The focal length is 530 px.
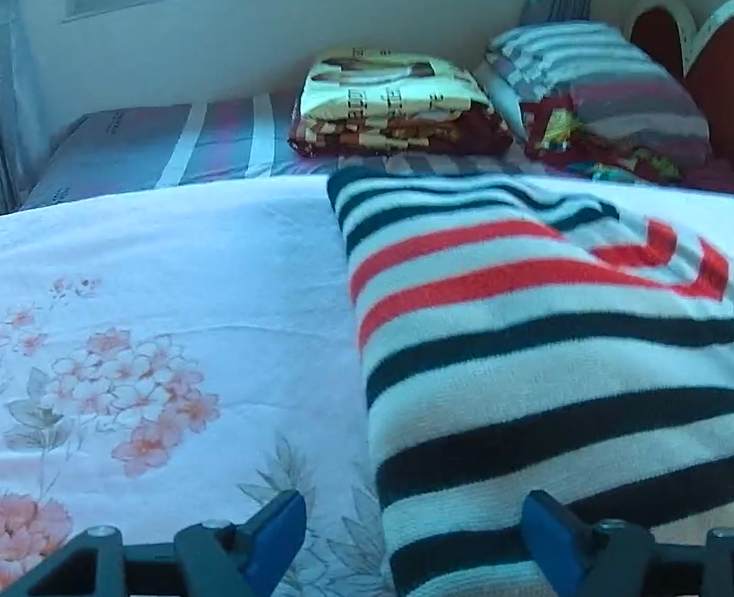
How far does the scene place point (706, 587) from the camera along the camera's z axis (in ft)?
0.205

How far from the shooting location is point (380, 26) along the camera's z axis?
5.369 ft

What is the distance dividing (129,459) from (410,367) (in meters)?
0.129

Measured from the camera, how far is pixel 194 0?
1.482 metres

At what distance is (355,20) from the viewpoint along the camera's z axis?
161.5 centimetres

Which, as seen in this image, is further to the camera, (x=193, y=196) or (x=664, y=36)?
(x=664, y=36)

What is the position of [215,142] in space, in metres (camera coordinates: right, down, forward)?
(-0.402, -0.421, 1.309)

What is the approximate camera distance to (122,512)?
0.605ft

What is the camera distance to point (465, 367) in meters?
0.187

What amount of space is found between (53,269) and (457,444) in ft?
1.000

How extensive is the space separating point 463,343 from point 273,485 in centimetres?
9.5

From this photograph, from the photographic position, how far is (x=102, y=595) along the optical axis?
0.069 meters

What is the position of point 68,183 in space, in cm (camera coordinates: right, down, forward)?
(-75.7, -31.4, 115.3)

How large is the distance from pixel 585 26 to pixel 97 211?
5.330 ft

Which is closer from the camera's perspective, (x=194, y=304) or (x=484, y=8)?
(x=194, y=304)

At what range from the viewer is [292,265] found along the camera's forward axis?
323mm

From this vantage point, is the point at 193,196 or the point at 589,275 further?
the point at 193,196

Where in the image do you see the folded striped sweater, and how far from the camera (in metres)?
[544,348], 0.189 metres

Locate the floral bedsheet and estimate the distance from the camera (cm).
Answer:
[79,320], 27.9 cm
